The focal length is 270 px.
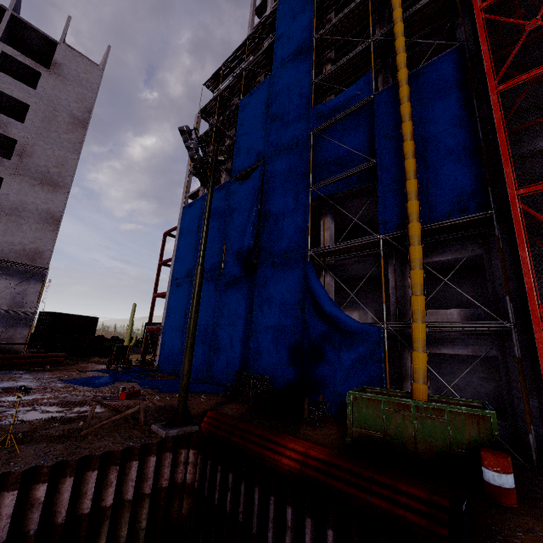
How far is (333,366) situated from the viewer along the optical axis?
12.3 metres

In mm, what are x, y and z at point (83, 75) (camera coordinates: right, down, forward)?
(-20722, -21658, 29938)

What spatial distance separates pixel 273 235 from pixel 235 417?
1125cm

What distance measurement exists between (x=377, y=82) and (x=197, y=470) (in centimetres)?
2217

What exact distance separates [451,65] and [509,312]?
35.2 ft

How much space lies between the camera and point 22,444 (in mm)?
7277

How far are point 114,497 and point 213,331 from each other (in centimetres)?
1244

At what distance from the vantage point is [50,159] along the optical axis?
26.7 m

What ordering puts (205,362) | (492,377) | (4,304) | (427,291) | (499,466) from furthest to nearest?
(4,304) → (205,362) → (427,291) → (492,377) → (499,466)

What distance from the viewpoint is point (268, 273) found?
16.8 m

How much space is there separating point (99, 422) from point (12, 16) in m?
39.6

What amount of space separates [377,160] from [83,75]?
3480cm

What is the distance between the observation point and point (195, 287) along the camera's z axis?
1042 centimetres

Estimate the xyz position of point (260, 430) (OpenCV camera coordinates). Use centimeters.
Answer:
(-31, 425, 725)

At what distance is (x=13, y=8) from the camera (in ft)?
87.7

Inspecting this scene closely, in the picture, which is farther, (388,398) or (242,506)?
(388,398)

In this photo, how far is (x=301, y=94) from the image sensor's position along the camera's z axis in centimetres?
1858

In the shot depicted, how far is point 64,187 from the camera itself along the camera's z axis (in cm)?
2722

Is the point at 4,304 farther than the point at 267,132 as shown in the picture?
Yes

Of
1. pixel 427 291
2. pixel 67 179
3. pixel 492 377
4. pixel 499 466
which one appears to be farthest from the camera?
pixel 67 179

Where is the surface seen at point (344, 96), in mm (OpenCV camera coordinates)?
(4181, -10098, 15648)

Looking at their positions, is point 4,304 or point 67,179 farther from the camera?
point 67,179

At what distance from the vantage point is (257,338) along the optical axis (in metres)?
16.2
